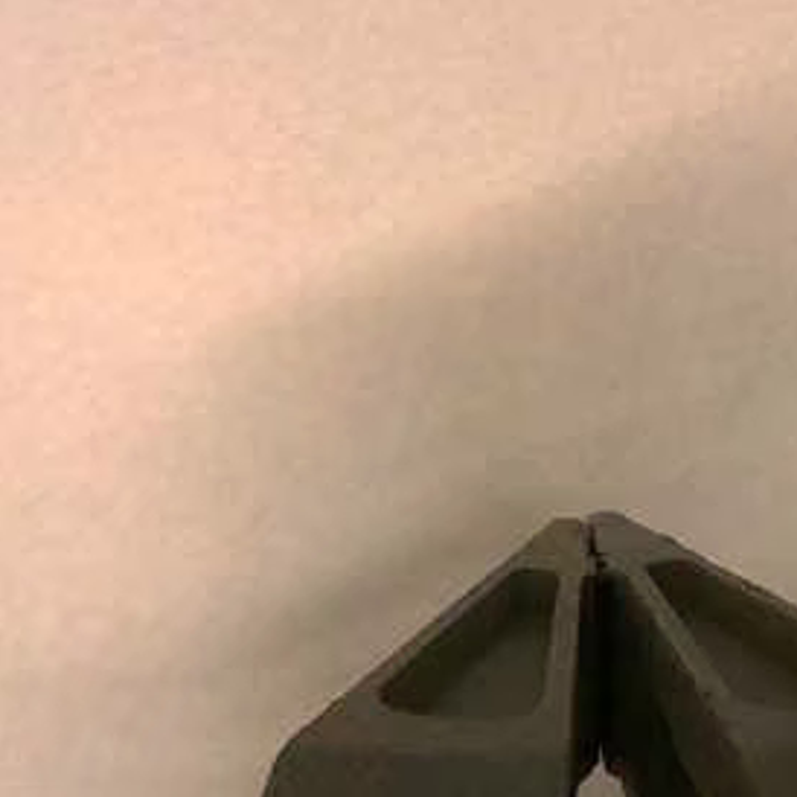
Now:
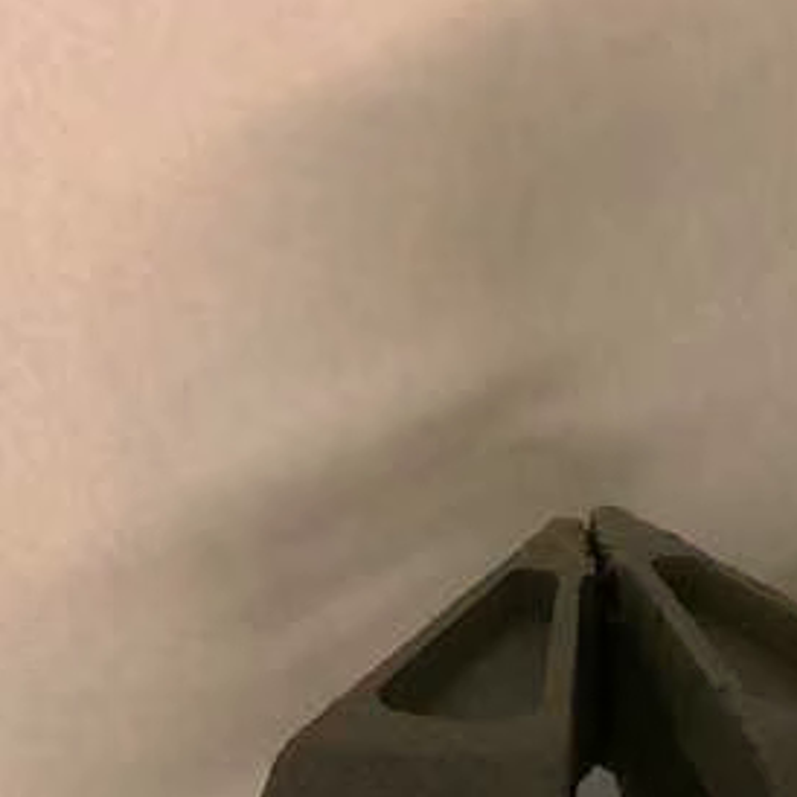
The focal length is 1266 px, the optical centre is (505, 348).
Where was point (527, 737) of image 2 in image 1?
on the gripper
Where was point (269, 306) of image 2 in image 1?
hidden
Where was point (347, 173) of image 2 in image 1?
hidden
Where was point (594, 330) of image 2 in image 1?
hidden
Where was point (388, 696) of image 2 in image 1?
on the gripper
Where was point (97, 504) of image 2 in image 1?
out of view
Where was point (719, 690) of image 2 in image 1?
on the gripper
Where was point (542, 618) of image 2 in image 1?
on the gripper
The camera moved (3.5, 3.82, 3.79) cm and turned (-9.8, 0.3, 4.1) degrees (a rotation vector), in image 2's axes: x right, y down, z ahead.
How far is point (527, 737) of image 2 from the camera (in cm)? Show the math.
Match in image 1: it moves with the camera, so can't triangulate
Depth ≈ 8.6 cm
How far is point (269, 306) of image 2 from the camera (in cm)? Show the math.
Match in image 1: hidden, so can't triangulate
Depth ≈ 20.4 cm
